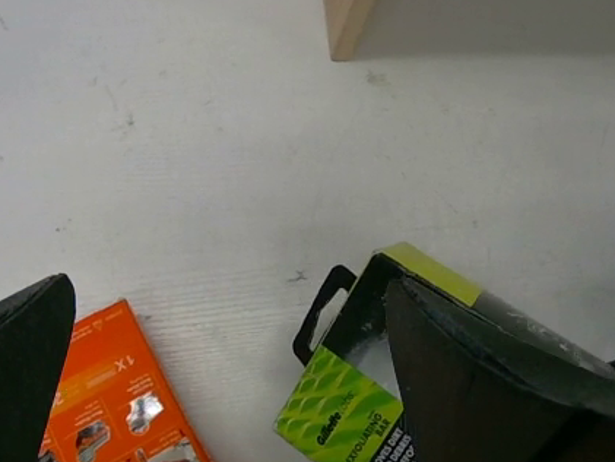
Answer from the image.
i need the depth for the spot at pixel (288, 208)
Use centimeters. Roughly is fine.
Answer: ~41 centimeters
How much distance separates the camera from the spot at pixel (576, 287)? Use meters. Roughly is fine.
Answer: ~0.43 meters
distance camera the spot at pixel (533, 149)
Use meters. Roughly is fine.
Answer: ~0.46 meters
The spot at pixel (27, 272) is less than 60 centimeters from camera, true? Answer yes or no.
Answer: Yes
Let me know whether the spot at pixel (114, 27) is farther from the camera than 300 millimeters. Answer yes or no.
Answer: Yes
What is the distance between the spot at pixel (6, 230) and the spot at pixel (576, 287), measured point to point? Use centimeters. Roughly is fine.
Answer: ~41 centimeters
